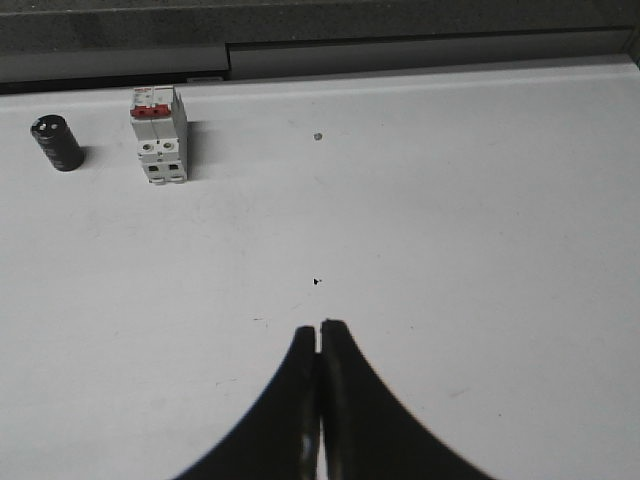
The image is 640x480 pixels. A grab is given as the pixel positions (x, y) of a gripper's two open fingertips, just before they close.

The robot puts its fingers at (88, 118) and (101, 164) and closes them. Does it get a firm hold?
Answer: No

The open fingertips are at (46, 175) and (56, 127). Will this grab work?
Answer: Yes

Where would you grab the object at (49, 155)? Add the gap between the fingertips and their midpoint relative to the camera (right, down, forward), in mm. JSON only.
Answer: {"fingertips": [[33, 161], [88, 138]], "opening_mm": 52, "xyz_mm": [-238, -74, 464]}

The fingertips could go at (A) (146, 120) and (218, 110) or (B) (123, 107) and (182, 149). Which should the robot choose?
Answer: B

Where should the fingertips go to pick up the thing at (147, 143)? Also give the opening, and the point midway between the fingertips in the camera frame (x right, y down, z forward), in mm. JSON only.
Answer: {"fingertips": [[126, 130], [191, 126]], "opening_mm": 57, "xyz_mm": [-142, -91, 447]}

